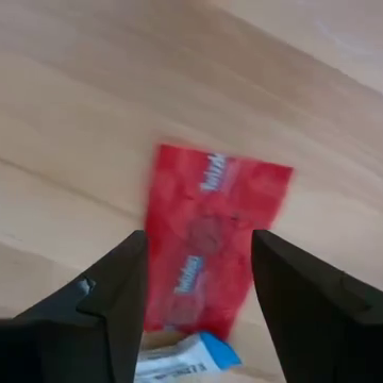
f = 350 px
- How far must the jaws travel forward to reach the level of the red crinkly candy packet @ <207, 236>?
1) 4.9 centimeters
2) 8.9 centimeters
- 1
